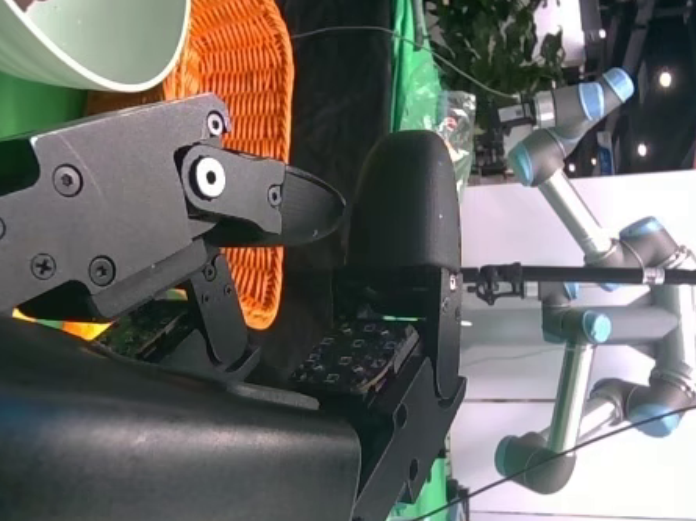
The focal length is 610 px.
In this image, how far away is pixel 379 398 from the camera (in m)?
0.13

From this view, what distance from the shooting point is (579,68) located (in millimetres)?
4735

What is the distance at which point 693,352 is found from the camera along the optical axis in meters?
1.45

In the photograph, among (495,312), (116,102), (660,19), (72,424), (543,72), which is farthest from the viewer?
(660,19)

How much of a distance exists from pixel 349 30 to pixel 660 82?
450.3cm

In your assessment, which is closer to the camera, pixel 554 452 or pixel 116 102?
pixel 116 102

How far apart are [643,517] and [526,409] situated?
416 mm

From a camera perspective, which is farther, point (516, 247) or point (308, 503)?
point (516, 247)

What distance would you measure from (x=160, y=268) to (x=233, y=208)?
2.0 centimetres

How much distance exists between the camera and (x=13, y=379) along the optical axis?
6.5 cm

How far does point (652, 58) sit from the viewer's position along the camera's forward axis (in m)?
4.72

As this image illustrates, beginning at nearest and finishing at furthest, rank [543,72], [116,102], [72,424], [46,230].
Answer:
1. [72,424]
2. [46,230]
3. [116,102]
4. [543,72]

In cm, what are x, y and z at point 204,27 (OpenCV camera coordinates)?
(-12.5, -20.2, 54.0)

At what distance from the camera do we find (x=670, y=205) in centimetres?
179.0

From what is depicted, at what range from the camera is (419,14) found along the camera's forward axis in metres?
1.22

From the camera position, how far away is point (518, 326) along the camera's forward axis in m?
1.54

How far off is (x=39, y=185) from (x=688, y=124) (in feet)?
17.80

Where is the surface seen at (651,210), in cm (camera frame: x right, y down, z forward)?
(91.7, -15.1, 179.7)

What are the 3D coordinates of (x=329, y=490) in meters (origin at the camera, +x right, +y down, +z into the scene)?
(-0.003, 0.037, 0.096)

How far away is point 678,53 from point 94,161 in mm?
5491

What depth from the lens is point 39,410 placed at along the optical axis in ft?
0.21

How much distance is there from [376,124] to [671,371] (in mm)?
983
